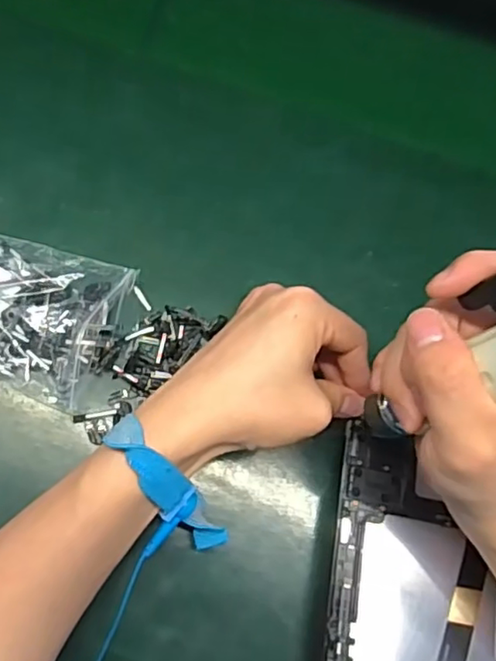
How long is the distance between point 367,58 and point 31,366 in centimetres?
32.8

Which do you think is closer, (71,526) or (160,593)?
(71,526)

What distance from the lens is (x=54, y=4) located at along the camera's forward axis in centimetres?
43.0

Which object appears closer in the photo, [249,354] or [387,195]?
[249,354]

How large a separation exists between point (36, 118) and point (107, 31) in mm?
89

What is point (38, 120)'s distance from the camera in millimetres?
401

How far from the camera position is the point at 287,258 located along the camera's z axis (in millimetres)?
401

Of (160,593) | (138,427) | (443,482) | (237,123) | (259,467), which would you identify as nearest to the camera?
(443,482)

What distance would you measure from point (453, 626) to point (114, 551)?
179mm

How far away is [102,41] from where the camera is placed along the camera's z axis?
42.8cm

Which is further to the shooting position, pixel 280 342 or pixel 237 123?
pixel 237 123

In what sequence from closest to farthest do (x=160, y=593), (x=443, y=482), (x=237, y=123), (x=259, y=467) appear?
(x=443, y=482) < (x=160, y=593) < (x=259, y=467) < (x=237, y=123)

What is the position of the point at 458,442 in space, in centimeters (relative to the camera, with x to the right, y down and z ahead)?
(7.7, 4.2, 24.0)

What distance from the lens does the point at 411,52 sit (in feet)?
1.542

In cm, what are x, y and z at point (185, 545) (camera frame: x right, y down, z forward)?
(-3.7, 12.2, 33.8)

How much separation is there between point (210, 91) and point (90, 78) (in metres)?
0.085

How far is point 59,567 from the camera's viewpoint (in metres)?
0.264

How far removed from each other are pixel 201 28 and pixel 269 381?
0.293 meters

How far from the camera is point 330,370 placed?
0.352 metres

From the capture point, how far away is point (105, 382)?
35.2 centimetres

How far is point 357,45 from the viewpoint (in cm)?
46.2

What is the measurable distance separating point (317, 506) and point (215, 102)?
28.0cm

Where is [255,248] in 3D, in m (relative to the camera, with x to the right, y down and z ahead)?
(0.003, -0.054, 0.401)
